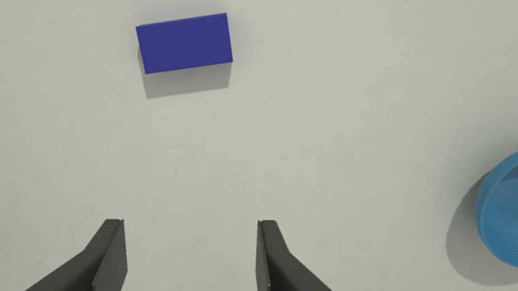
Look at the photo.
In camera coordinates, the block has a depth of 0.343 m.
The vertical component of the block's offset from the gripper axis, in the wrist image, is 0.043 m up.
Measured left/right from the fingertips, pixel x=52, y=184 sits 0.171 m left.
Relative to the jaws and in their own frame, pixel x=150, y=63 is 0.054 m left, 0.026 m up and 0.235 m forward.
